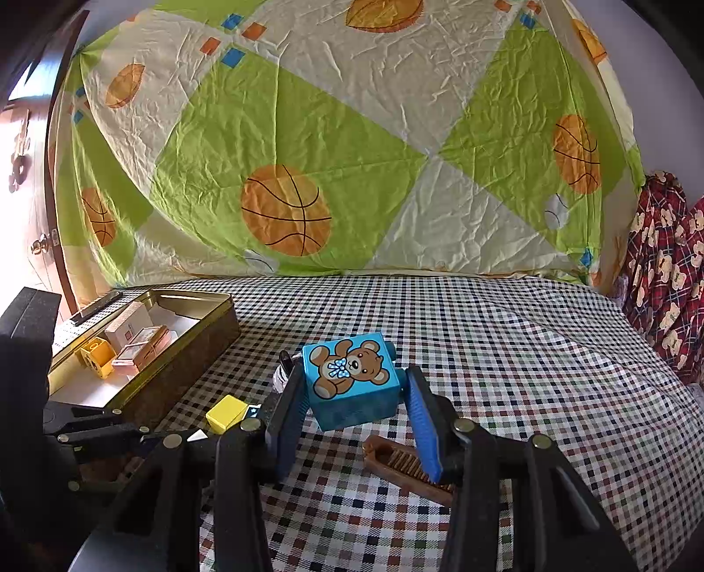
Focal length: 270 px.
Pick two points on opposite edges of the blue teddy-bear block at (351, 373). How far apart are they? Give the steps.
True span ≈ 4.0 cm
Opposite edges: (345, 338), (361, 423)
Span in pixels = √((361 - 345)² + (423 - 338)²) = 86 px
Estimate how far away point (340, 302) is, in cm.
39.5
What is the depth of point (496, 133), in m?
0.334
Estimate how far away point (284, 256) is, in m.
0.457
